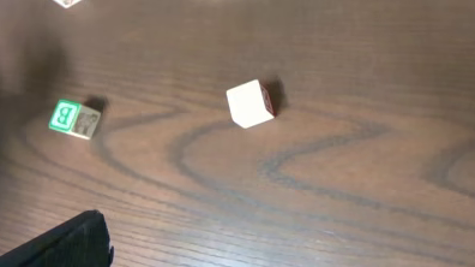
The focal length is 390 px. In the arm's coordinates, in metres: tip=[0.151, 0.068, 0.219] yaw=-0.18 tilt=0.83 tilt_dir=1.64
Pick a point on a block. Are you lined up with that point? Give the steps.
Block: pixel (248, 96)
Going straight down, the gripper lands at: (370, 243)
Gap right in the image ≈ -0.093 m
Gap up in the image ≈ 0.119 m
Image right, in the arm's axes = (cos(yaw), sin(yaw)) = (cos(-0.18), sin(-0.18)) = (0.984, -0.179)
Image up, in the arm's axes = (-sin(yaw), cos(yaw)) = (0.179, 0.984)
Move = gap right × image right + gap up × image up = -0.093 × (0.984, -0.179) + 0.119 × (0.179, 0.984) = (-0.070, 0.134) m
Target = tip + move = (0.151, 0.068) + (-0.070, 0.134) = (0.081, 0.202) m
Distance to move = √((-0.070)² + 0.134²) = 0.151 m
Lined up (within 0.02 m)? 0.151 ≥ 0.02, so no
